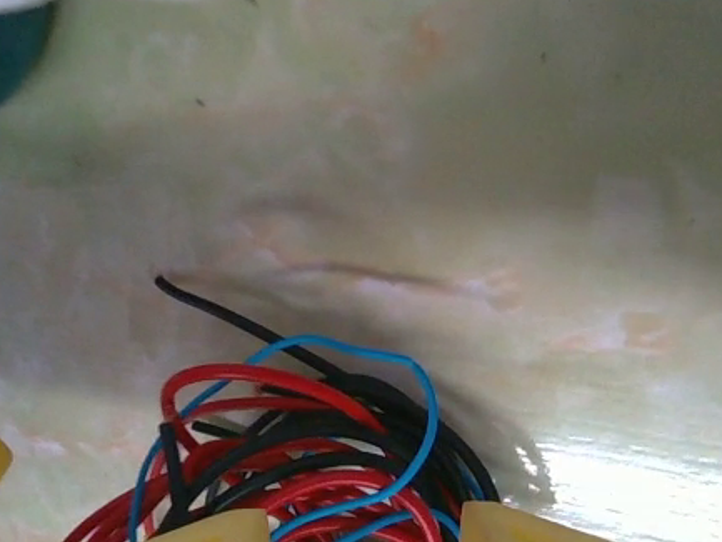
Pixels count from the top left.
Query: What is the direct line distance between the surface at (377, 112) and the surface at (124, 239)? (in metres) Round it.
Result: 0.09 m
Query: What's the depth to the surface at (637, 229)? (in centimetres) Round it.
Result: 13 cm
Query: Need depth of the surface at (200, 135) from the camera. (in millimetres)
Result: 178 mm
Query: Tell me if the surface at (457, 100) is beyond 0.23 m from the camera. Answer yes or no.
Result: no
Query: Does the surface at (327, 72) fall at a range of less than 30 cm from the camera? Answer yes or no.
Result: yes
